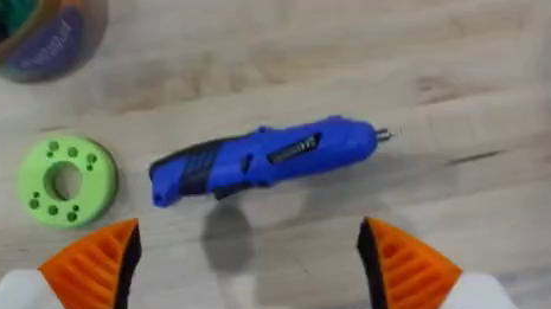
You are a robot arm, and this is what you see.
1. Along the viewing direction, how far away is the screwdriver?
13.8in
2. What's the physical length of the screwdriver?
7.8in
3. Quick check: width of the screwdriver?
1.9in
